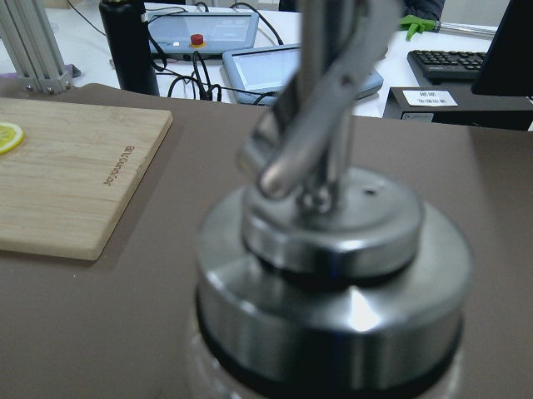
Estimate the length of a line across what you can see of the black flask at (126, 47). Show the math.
Physical size ≈ 6.5 cm
Opposite edges: (111, 50), (148, 44)
Size in the image = sqrt((148 - 111)^2 + (50 - 44)^2) = 37 px
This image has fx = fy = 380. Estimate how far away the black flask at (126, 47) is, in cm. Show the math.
Distance from the camera = focal length * physical size / size in the image = 380 * 6.5 / 37 = 66.8 cm
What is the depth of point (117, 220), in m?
0.389
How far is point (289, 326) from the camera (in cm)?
15.7
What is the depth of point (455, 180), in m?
0.445
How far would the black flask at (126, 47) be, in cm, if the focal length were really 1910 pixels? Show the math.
Distance from the camera = focal length * physical size / size in the image = 1910 * 6.5 / 37 = 335.5 cm
